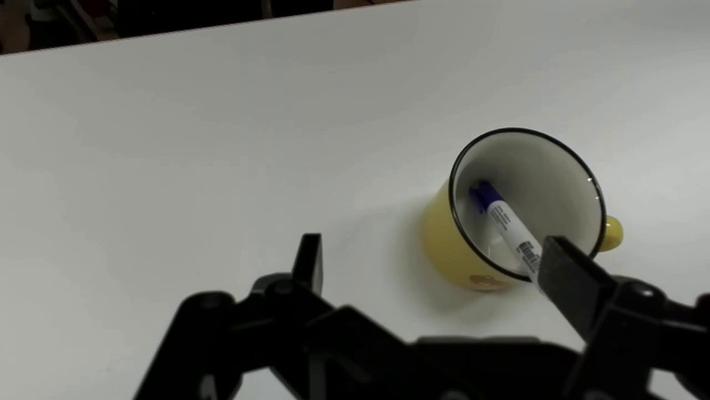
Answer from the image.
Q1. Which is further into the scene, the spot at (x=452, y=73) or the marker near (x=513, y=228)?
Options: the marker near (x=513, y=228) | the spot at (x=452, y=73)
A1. the spot at (x=452, y=73)

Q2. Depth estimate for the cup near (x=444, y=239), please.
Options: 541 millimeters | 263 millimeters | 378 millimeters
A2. 263 millimeters

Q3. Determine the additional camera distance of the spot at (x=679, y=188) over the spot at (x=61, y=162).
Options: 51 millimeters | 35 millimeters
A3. 51 millimeters

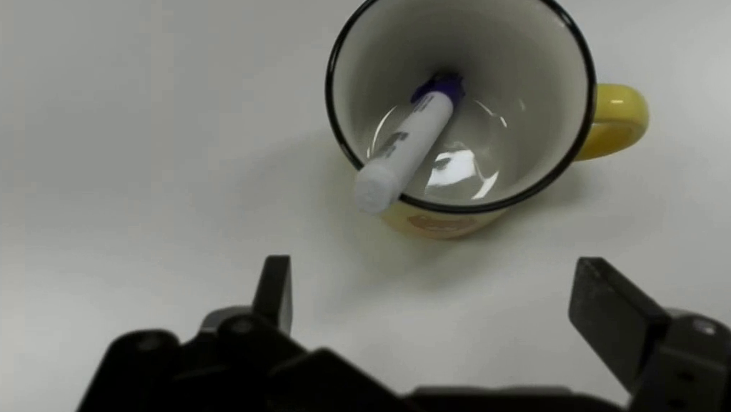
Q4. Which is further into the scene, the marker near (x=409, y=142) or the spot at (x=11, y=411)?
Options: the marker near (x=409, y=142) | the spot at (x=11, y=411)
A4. the spot at (x=11, y=411)

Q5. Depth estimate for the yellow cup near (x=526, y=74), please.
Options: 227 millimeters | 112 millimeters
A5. 227 millimeters

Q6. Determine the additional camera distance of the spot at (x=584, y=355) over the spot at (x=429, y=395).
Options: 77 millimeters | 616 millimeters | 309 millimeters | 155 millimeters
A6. 155 millimeters

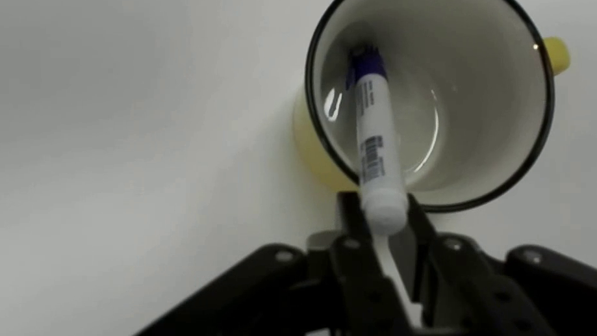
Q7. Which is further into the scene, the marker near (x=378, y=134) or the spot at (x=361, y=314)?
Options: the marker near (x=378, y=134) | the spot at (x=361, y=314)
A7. the marker near (x=378, y=134)

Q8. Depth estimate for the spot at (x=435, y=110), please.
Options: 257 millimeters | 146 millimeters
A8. 257 millimeters

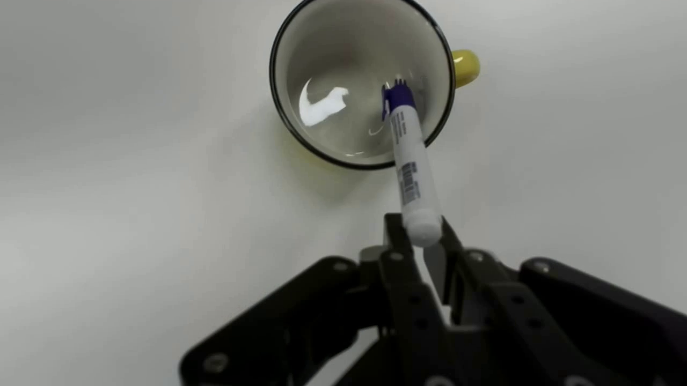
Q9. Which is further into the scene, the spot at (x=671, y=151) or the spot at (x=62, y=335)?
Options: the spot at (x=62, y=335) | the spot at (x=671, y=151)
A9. the spot at (x=671, y=151)

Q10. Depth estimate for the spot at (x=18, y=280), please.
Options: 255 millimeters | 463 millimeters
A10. 255 millimeters

